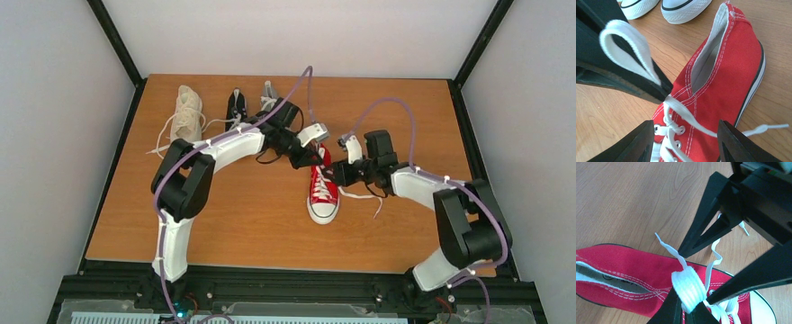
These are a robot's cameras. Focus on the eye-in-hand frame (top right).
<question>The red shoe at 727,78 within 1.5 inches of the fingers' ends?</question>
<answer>no</answer>
